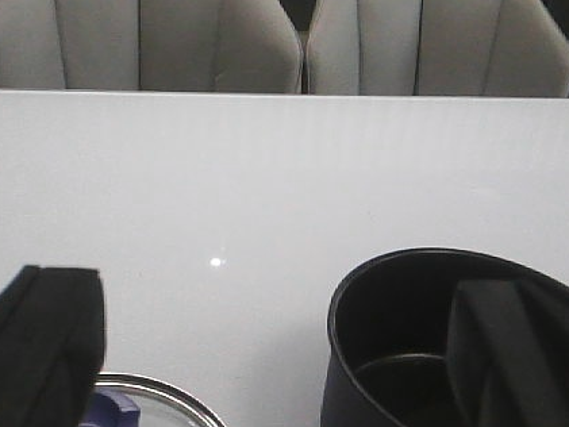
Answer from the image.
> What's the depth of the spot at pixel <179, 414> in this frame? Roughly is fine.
around 41 cm
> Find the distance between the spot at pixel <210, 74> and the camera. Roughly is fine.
around 110 cm
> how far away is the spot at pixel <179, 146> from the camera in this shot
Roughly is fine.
around 71 cm
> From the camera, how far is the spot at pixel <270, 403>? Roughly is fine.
around 42 cm
